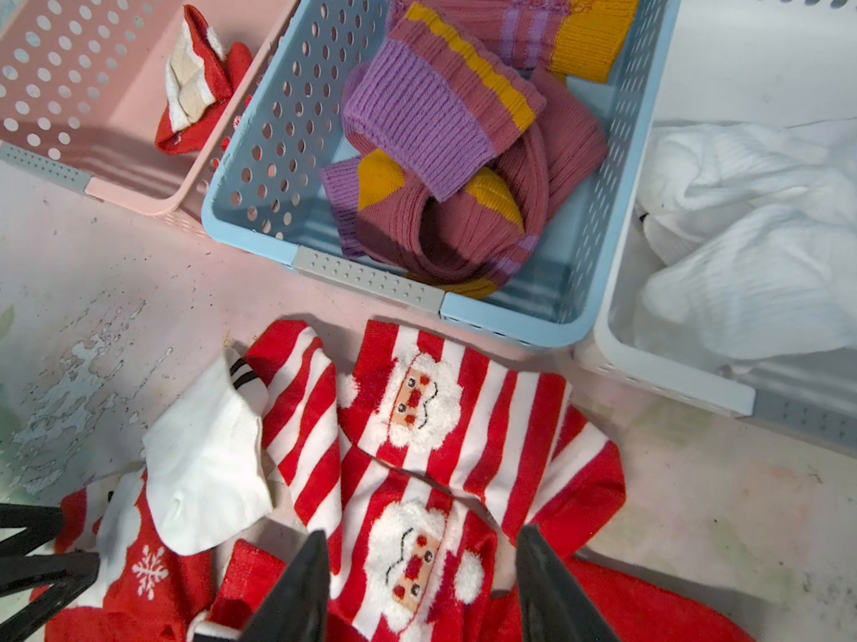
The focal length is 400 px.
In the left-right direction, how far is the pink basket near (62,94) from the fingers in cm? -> left 28.4
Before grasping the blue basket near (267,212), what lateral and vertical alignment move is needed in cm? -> left 9.7; up 2.8
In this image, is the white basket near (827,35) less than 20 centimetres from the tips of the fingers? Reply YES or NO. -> NO
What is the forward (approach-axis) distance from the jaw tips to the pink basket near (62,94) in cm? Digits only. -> 29.5
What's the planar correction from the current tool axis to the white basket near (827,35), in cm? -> right 28.7; up 12.9
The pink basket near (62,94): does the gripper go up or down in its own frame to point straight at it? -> up
